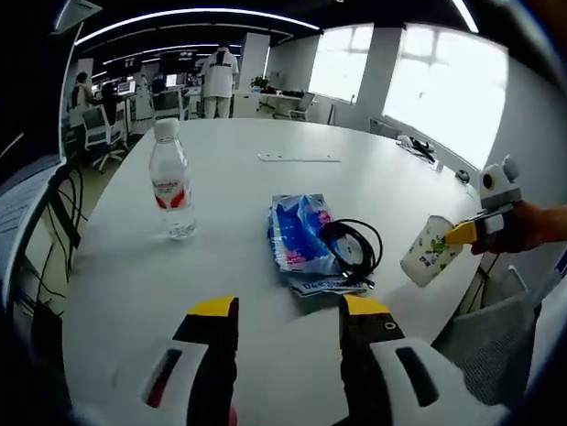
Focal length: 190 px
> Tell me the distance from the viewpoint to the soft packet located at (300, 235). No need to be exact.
0.3 m
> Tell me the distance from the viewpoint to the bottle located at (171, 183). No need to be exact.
0.2 m
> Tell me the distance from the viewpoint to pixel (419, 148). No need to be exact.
1.4 m
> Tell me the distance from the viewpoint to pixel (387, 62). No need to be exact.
2.0 m
